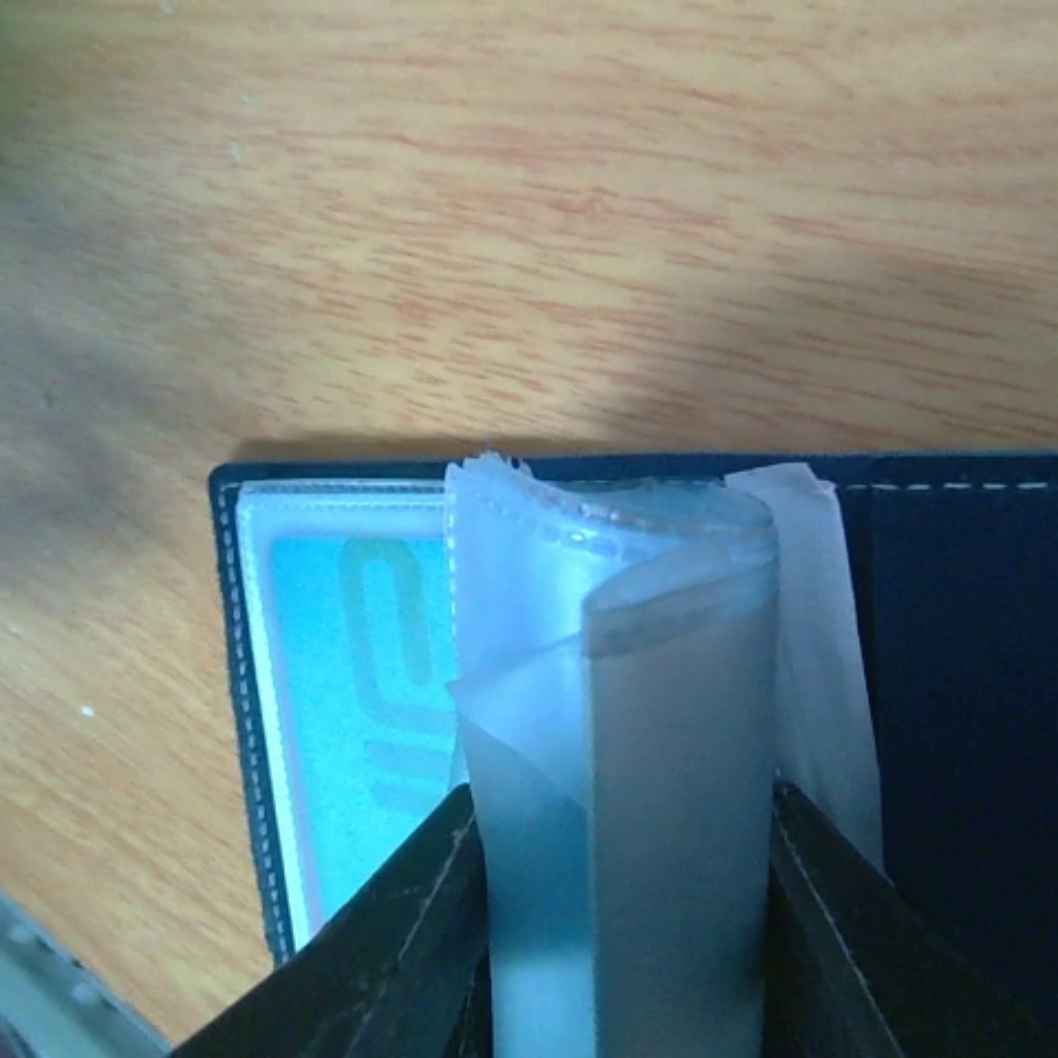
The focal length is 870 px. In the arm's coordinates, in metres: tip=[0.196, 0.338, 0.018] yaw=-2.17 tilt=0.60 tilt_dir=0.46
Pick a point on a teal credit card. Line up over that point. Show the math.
Teal credit card: pixel (347, 585)
Spot straight below the gripper: (627, 829)
Gap right in the image ≈ -0.041 m
Gap up in the image ≈ 0.023 m
Image right, in the arm's axes = (cos(yaw), sin(yaw)) = (cos(-2.17), sin(-2.17)) = (-0.564, -0.826)
Image up, in the arm's axes = (-sin(yaw), cos(yaw)) = (0.826, -0.564)
Move = gap right · image right + gap up · image up = -0.041 · (-0.564, -0.826) + 0.023 · (0.826, -0.564) = (0.042, 0.021) m
Goal = tip + move = (0.196, 0.338) + (0.042, 0.021) = (0.238, 0.359) m
Distance to move = √(0.042² + 0.021²) = 0.047 m
Already lined up (within 0.02 m)? 0.047 ≥ 0.02, so no
